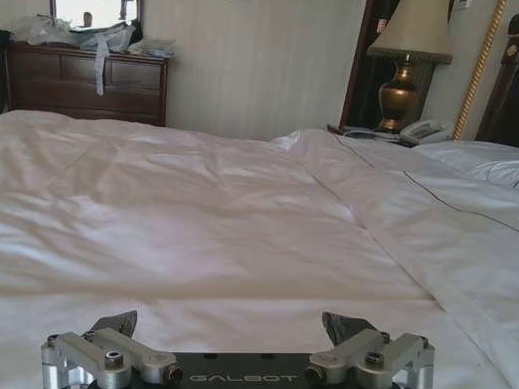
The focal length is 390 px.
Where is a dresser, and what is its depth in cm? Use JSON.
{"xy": [87, 83], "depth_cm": 284.9}
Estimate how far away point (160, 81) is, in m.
2.884
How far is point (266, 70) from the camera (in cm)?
336.7
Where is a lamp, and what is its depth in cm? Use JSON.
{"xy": [410, 48], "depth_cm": 201.1}
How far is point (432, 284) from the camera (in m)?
0.525
